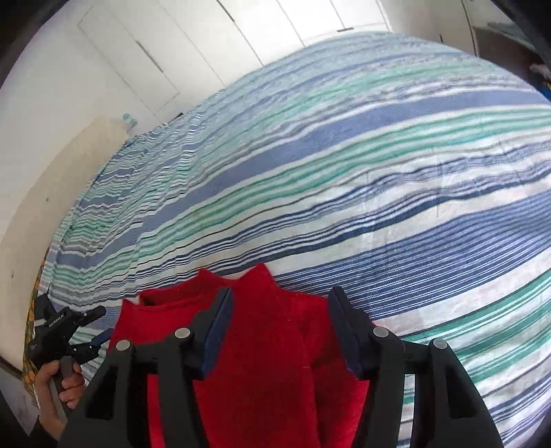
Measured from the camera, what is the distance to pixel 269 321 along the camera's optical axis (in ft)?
0.487

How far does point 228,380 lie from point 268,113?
1.435 feet

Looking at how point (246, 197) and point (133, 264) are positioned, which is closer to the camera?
point (246, 197)

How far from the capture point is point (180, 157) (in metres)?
0.510

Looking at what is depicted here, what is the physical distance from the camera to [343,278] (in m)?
0.146

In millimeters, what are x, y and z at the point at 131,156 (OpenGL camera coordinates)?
(-782, 420, -861)

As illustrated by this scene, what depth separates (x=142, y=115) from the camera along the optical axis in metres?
1.300

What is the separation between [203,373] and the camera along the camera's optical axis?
6.1 cm

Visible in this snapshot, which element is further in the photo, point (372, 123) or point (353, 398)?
point (372, 123)

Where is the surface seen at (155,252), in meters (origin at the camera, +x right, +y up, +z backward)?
(-0.204, -0.028, -0.307)

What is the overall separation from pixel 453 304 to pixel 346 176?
0.148m

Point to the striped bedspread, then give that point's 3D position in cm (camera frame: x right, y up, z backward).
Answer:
(344, 165), at (6.8, 7.2, -20.2)

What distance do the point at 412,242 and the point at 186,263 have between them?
0.803ft

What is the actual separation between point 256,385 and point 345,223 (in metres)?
0.144

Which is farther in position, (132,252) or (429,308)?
(132,252)

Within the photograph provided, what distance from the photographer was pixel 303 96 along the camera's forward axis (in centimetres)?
35.4

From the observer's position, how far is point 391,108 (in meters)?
0.215

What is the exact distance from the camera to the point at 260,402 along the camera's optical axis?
0.113 meters
